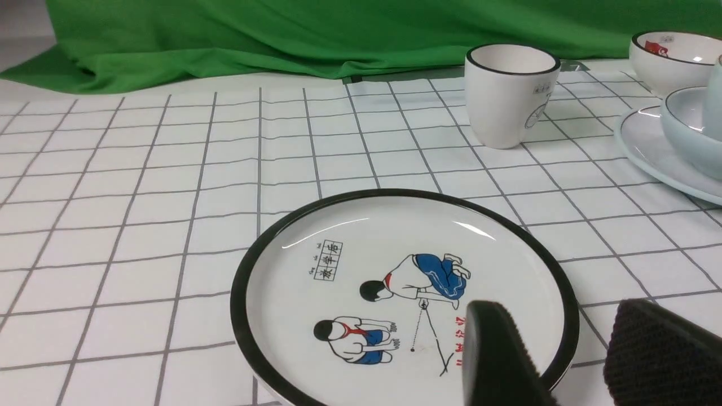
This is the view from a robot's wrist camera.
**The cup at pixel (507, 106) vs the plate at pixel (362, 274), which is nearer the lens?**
Going with the plate.

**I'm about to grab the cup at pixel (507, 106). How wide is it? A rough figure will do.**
Roughly 7 cm.

